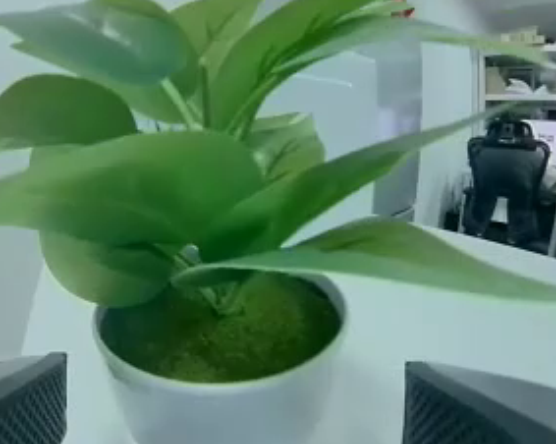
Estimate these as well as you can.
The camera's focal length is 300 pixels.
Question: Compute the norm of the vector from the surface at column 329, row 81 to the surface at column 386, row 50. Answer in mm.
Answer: 657

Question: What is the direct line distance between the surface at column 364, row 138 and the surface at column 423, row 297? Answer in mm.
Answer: 228

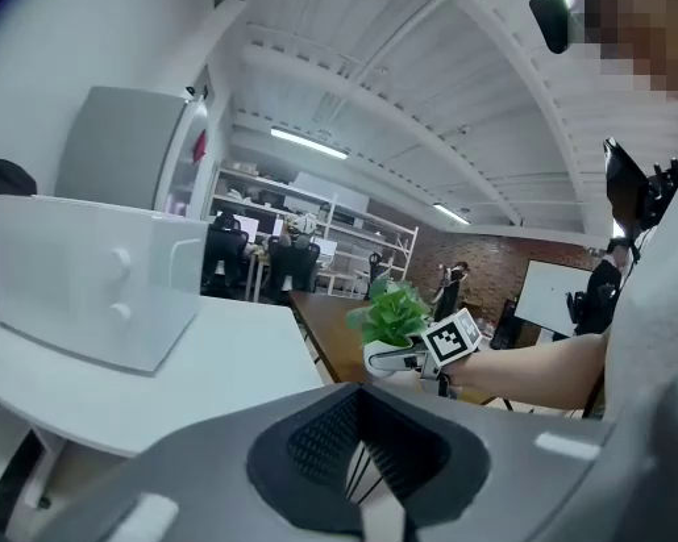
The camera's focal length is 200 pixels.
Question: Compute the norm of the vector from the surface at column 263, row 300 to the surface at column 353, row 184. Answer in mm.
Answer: 2975

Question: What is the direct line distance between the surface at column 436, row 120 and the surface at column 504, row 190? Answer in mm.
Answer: 1919

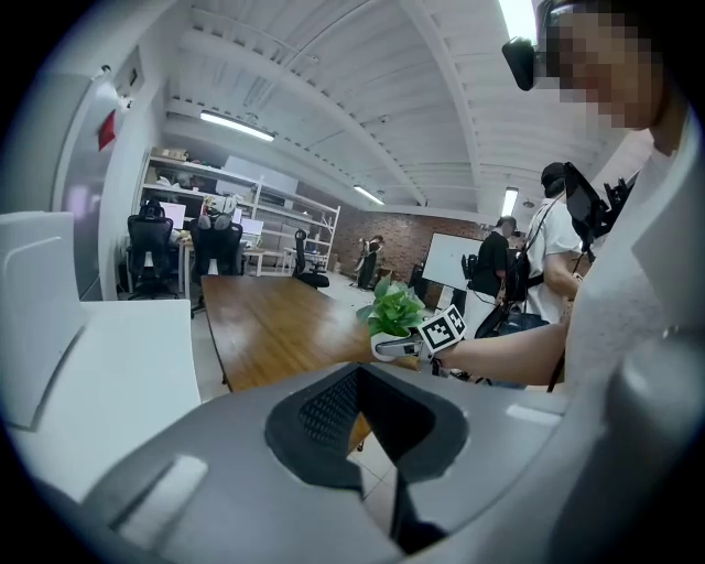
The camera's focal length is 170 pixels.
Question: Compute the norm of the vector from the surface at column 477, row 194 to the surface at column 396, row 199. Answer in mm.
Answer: 2500

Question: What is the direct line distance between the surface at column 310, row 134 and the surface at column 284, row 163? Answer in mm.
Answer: 968

